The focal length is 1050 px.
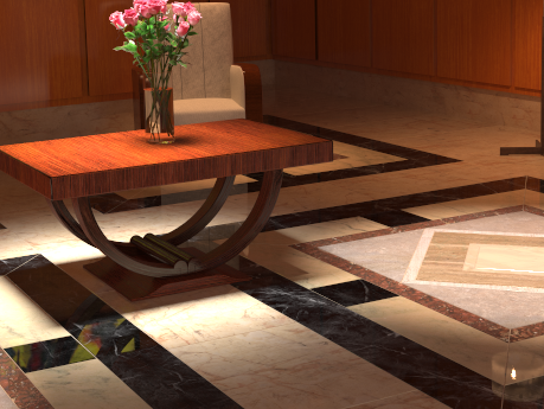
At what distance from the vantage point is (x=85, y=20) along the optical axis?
22.1 feet

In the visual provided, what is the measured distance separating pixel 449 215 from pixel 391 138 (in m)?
2.08

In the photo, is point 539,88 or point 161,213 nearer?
point 161,213

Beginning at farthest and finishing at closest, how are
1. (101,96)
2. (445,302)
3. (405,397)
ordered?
(101,96), (445,302), (405,397)

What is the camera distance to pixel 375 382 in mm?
3235

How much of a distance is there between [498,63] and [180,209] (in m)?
3.09

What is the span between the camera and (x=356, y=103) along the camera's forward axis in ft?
28.7

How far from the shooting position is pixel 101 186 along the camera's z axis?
3.68m

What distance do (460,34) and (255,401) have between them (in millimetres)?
5153

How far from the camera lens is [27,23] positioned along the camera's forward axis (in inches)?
257

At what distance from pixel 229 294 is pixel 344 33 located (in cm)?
530

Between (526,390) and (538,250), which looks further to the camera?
(538,250)

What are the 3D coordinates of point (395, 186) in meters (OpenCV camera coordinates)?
(0.65, -0.10, 5.76)

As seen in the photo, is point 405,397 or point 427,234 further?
point 427,234

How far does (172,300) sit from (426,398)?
1.18 metres

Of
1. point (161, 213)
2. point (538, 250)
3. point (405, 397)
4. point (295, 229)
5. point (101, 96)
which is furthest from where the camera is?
point (101, 96)

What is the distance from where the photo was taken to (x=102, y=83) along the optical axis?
22.5ft

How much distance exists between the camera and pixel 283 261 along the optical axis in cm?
444

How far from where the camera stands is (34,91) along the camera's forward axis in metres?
6.64

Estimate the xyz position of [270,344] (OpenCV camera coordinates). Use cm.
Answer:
(-1, 46, 353)

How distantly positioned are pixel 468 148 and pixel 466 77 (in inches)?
45.3

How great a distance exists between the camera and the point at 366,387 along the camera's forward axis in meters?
3.20

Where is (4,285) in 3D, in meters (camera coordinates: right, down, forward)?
(-1.07, 0.33, 4.15)
